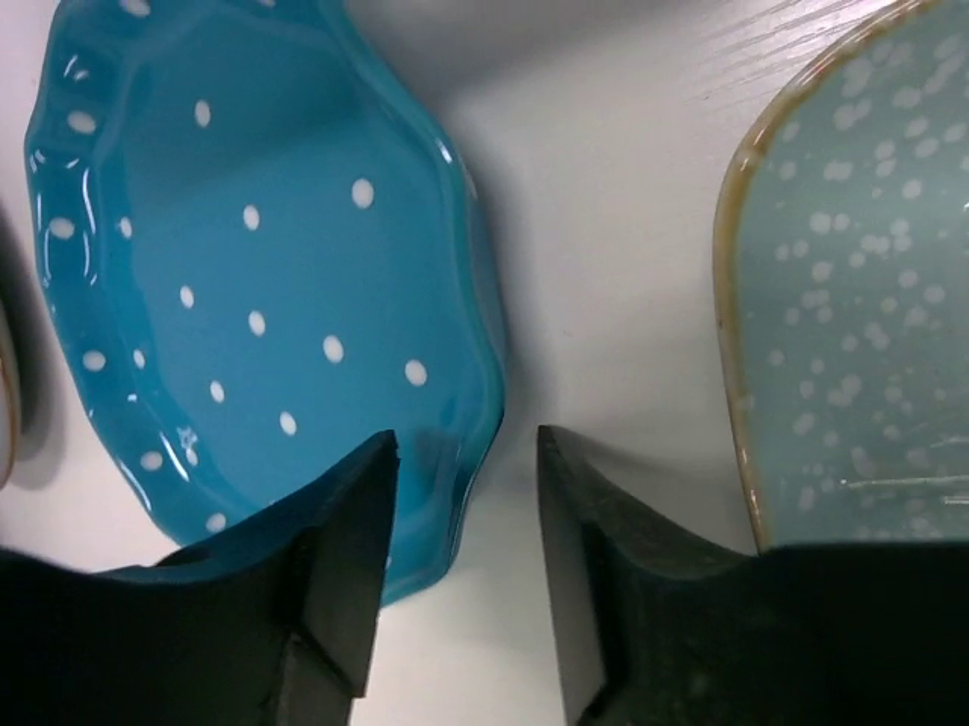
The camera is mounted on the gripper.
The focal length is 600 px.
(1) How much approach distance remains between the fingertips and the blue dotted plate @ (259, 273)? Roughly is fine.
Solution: That'd be 6 centimeters.
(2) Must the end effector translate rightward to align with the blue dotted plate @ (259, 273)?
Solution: no
